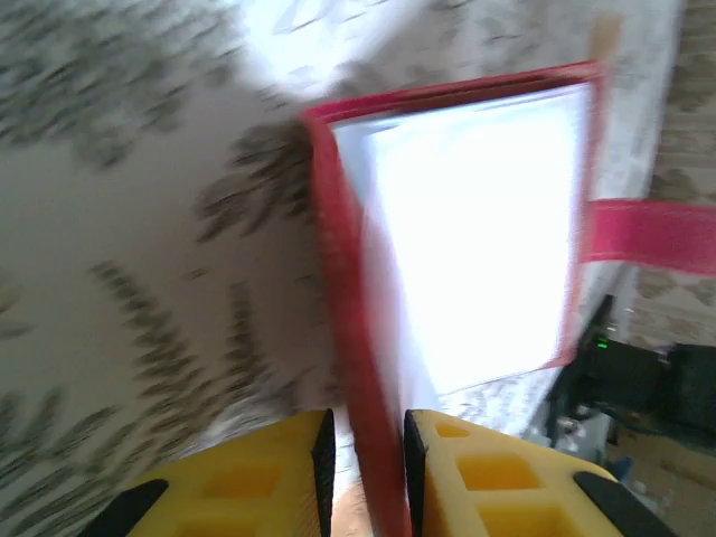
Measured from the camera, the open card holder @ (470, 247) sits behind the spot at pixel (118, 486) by 0.034m.
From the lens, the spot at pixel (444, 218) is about 0.109m away.
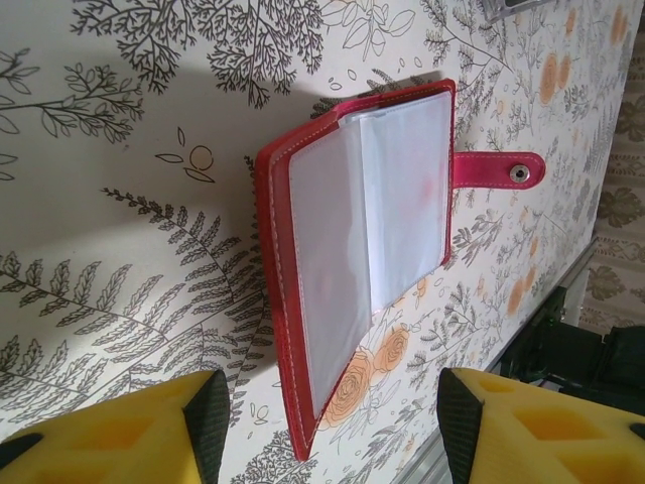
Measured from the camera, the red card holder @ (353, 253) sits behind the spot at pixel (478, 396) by 0.080m.
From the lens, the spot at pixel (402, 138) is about 0.171m away.
